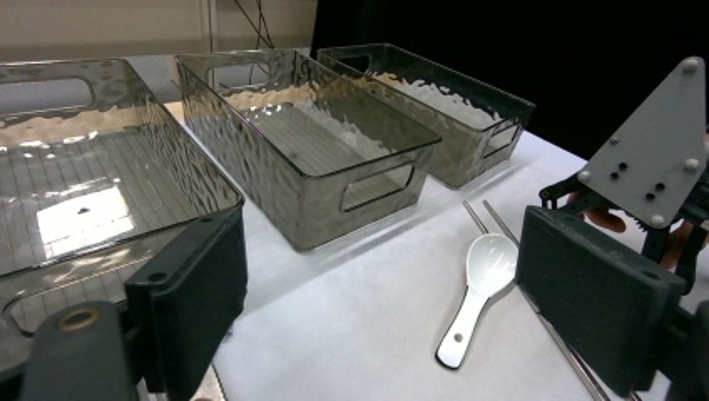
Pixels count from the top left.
Seen from the camera, of pixel column 40, row 201 and pixel column 29, row 288 the further one is pixel column 40, row 201.
In this image, the depth of the spoon at pixel column 480, row 283 is roughly twelve inches.
Depth comparison of pixel column 104, row 209 and pixel column 646, row 141: the farther is pixel column 104, row 209.
In the real scene, the spoon at pixel column 480, row 283 and pixel column 505, row 154 are separated by nine inches, point to point.
In the depth comparison of pixel column 505, row 154 and pixel column 17, row 134, the closer one is pixel column 17, row 134.
Looking through the camera, pixel column 425, row 132 is about fourteen inches away.
